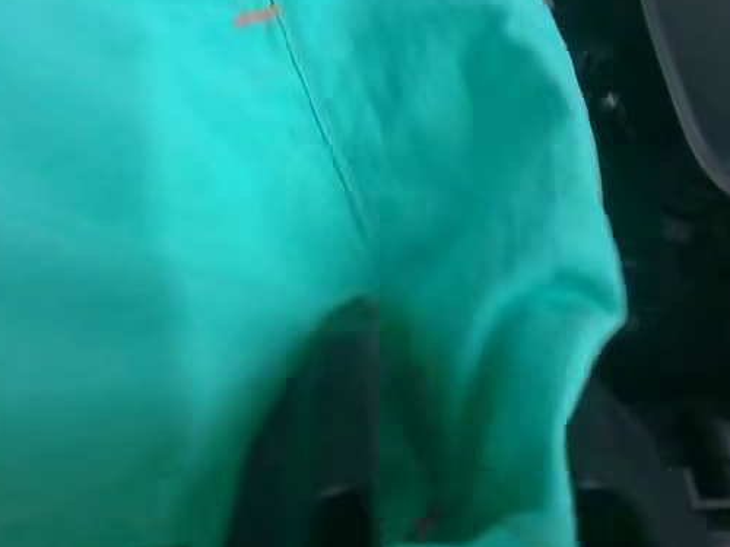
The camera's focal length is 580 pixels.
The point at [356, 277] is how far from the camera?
10.5 centimetres
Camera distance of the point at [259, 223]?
9.3 centimetres
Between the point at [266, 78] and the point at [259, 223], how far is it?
3.4 centimetres
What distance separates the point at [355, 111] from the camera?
10.9 centimetres
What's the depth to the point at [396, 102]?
10.6 centimetres
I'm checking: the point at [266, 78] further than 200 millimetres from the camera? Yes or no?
no
